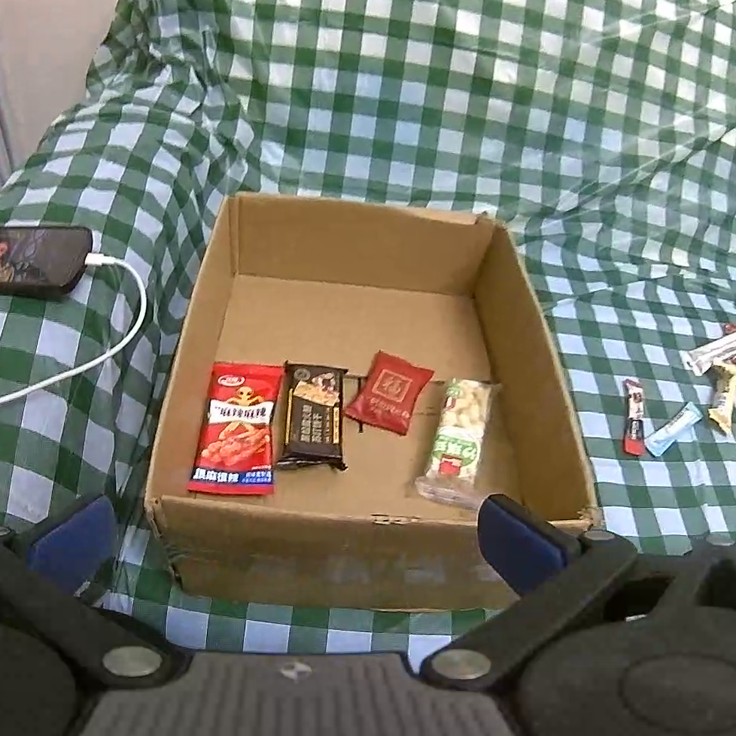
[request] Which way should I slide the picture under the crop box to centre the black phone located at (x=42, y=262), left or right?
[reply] right
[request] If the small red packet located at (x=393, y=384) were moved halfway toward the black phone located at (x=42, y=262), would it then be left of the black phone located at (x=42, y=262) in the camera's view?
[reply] no
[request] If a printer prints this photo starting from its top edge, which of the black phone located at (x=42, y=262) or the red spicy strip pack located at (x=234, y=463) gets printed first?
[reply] the black phone
